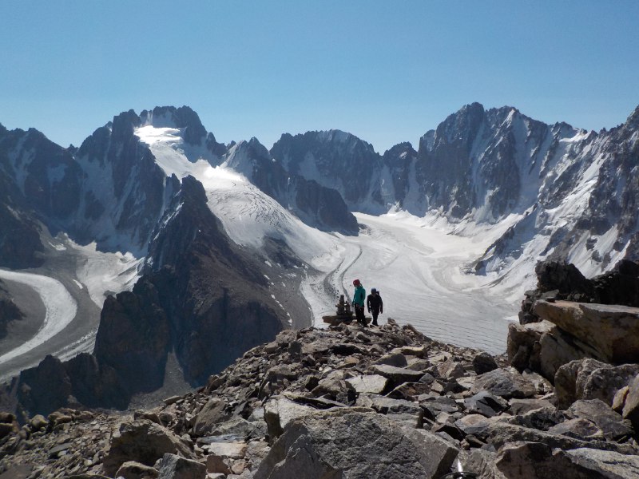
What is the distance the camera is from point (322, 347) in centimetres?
1623

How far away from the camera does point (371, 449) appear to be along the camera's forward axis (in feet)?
16.6

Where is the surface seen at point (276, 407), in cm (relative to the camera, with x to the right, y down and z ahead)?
(-59, 230, 734)

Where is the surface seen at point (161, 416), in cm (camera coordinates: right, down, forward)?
(-378, 424, 1284)

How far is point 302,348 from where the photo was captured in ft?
52.9

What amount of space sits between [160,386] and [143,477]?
69.6m

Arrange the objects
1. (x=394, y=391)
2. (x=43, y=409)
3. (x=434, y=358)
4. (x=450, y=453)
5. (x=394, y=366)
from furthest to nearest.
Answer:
1. (x=43, y=409)
2. (x=434, y=358)
3. (x=394, y=366)
4. (x=394, y=391)
5. (x=450, y=453)

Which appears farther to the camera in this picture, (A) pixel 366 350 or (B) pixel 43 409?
(B) pixel 43 409

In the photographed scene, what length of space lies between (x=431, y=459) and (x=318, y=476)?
117 centimetres

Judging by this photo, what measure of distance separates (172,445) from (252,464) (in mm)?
1780

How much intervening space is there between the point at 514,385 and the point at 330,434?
531cm

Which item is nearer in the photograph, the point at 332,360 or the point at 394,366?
the point at 394,366

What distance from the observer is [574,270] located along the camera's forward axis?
21000mm

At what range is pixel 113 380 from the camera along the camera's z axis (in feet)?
229

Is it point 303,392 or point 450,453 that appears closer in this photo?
point 450,453

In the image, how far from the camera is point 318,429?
5.23m

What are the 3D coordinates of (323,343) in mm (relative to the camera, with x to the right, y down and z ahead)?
(138, 3285, 16875)

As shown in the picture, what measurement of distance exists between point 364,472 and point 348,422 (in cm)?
55

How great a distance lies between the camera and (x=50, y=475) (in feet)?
38.8

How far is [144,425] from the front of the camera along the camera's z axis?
8930 millimetres

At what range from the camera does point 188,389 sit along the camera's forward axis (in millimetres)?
71000

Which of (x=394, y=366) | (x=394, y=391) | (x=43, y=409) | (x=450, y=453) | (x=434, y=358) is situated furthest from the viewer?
(x=43, y=409)

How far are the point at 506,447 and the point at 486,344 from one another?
73.4m
